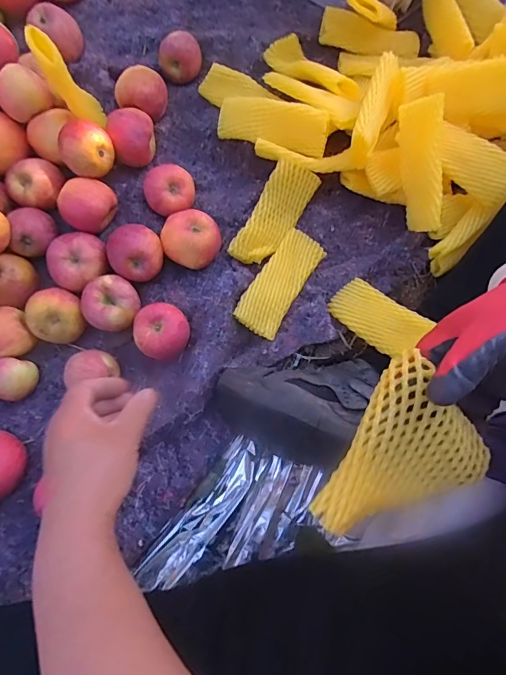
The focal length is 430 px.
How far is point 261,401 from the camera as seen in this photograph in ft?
1.58

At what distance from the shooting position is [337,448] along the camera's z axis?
488 mm

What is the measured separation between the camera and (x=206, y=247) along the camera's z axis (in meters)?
0.56

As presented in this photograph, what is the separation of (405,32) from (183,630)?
0.84 meters

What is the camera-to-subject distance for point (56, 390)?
1.927 ft

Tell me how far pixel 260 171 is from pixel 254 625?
1.861 feet

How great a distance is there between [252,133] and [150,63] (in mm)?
217

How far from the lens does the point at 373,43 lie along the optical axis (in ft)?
2.08

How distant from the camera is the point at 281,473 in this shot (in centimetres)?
56.7

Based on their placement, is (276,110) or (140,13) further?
(140,13)

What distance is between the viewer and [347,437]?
47.8cm

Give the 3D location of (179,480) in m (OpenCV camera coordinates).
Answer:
(-0.094, 0.182, 0.547)

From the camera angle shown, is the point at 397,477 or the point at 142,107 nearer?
the point at 397,477

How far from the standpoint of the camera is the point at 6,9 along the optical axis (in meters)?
0.63

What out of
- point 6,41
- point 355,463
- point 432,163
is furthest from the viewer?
point 6,41

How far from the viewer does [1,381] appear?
21.26 inches

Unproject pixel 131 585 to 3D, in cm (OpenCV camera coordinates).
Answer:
(-9.0, 18.2, 31.5)

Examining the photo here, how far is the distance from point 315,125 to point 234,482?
0.47m

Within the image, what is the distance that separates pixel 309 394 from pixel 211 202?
316 mm

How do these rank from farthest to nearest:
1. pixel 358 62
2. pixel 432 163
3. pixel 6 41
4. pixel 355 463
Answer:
pixel 358 62
pixel 6 41
pixel 432 163
pixel 355 463

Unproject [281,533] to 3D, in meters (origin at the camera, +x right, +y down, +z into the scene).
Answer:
(0.037, 0.254, 0.556)

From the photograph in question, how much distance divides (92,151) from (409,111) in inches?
15.25

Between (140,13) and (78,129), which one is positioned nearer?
(78,129)
